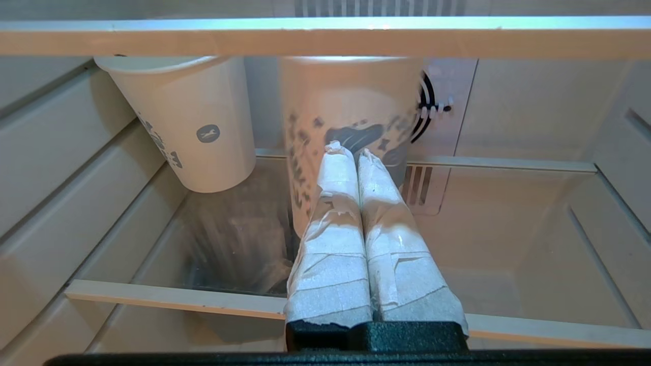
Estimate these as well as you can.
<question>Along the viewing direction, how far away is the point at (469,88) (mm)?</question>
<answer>268</answer>
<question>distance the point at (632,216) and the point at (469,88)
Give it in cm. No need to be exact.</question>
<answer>15</answer>
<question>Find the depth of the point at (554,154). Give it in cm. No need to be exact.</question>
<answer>30</answer>
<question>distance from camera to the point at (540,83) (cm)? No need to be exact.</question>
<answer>26</answer>
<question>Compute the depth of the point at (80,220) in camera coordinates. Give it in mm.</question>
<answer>221</answer>
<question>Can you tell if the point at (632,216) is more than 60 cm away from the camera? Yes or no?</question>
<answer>no</answer>
